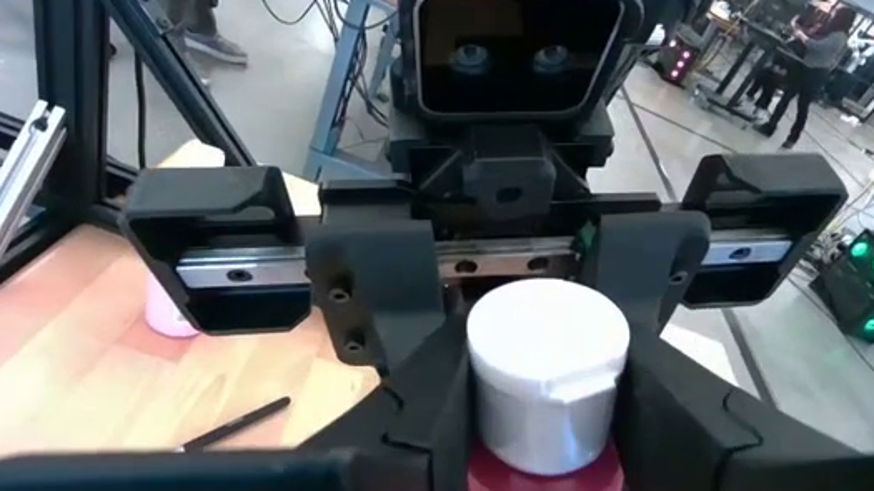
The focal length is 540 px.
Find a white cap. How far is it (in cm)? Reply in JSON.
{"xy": [546, 371], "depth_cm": 8.1}
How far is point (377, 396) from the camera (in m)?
0.071
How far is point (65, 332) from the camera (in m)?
0.401
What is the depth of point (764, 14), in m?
4.975
